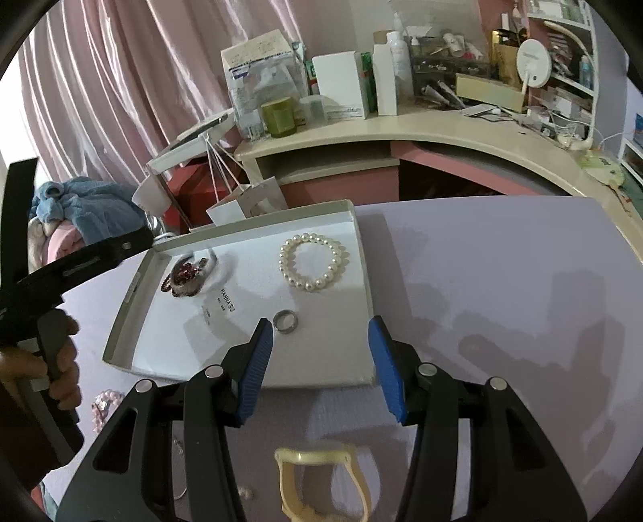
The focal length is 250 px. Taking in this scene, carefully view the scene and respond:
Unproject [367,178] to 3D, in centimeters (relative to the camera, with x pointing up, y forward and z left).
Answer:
(21.3, 61.0, -12.1)

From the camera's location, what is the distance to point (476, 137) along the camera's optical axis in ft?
1.339

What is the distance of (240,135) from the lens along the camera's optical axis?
0.586m

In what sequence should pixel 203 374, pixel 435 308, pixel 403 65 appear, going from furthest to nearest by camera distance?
pixel 403 65, pixel 435 308, pixel 203 374

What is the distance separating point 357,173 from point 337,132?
122 millimetres

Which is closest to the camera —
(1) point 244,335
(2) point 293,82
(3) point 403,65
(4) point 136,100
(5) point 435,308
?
(5) point 435,308

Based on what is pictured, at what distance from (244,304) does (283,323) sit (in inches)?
1.95

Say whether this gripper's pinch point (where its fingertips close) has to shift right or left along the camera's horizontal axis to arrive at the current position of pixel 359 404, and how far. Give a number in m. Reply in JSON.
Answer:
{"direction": "right", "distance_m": 0.026}

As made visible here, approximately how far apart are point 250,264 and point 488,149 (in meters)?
0.491

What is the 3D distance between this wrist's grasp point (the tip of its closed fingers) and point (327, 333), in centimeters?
7.0

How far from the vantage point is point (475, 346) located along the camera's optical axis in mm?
156

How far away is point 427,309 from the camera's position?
18.9 centimetres

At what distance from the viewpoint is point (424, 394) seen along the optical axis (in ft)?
0.226

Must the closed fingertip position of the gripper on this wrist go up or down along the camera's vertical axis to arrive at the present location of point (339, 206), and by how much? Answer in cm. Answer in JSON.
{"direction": "up", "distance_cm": 9.6}

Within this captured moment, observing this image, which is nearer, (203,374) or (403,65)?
(203,374)

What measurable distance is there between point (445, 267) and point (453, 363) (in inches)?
3.61

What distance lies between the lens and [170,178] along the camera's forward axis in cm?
70.6

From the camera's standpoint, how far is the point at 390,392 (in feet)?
0.251

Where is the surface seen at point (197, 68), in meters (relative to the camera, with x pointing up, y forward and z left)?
(0.677, 0.591, 0.434)

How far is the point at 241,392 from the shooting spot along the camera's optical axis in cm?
7.0

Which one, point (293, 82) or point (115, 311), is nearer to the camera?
point (115, 311)

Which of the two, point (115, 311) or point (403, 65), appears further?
point (403, 65)

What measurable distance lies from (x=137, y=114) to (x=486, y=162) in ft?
3.792

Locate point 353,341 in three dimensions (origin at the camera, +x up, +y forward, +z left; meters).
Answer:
(-0.063, 0.186, -0.026)

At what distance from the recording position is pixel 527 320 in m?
0.153

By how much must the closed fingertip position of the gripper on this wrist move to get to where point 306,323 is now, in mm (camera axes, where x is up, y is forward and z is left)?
(-17, 76, 14)

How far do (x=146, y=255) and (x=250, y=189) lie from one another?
32.2 centimetres
